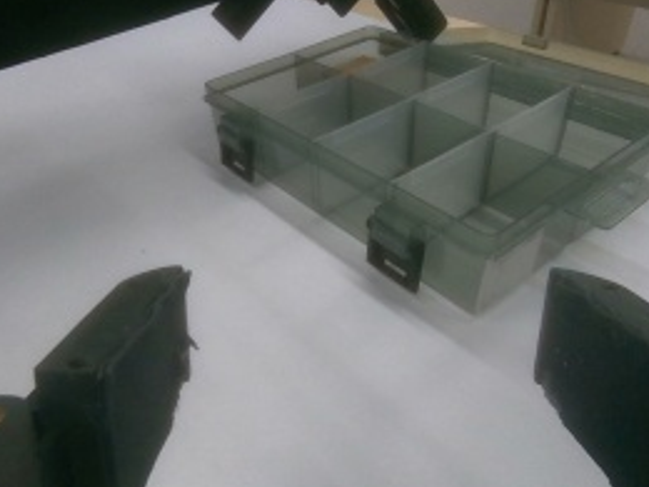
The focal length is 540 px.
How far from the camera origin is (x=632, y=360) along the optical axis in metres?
0.07

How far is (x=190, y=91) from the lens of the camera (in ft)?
1.32

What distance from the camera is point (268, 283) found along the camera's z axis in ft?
0.78

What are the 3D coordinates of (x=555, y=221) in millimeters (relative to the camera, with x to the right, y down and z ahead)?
(87, -8, 205)

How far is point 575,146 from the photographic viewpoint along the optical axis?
0.28m

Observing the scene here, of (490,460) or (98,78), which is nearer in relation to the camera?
(490,460)

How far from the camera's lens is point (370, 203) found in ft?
0.75

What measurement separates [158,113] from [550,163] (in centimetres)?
26.2

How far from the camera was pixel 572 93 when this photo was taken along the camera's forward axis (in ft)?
0.89

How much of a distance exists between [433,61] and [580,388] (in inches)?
11.15

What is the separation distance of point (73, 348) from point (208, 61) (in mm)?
414

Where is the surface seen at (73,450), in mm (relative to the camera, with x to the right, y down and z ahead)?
(-32, 26, 66)

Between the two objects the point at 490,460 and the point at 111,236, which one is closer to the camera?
the point at 490,460

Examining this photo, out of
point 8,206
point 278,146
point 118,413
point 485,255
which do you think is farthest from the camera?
point 8,206

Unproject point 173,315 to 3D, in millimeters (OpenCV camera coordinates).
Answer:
(-26, 12, 91)

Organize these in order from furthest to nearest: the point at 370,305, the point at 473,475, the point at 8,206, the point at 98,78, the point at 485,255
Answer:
1. the point at 98,78
2. the point at 8,206
3. the point at 370,305
4. the point at 485,255
5. the point at 473,475

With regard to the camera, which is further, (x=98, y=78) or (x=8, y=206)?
(x=98, y=78)

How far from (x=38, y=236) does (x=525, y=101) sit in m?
0.27

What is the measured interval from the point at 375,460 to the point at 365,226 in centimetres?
10.4

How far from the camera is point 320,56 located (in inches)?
13.76

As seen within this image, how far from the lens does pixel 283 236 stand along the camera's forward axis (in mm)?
264

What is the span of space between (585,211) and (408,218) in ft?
0.21

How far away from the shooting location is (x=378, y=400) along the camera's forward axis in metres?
0.19
